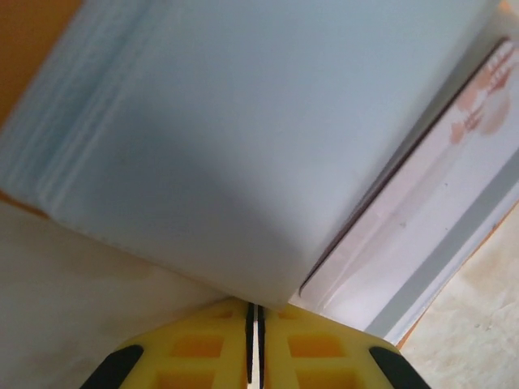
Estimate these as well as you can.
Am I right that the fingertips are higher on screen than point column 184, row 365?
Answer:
yes
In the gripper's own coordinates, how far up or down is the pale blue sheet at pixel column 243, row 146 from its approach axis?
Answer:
up by 2 inches
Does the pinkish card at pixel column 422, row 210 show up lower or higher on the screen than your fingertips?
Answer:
higher
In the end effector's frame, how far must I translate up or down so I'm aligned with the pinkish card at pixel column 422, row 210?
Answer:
up by 1 inch
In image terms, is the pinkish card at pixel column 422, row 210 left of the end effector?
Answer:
no
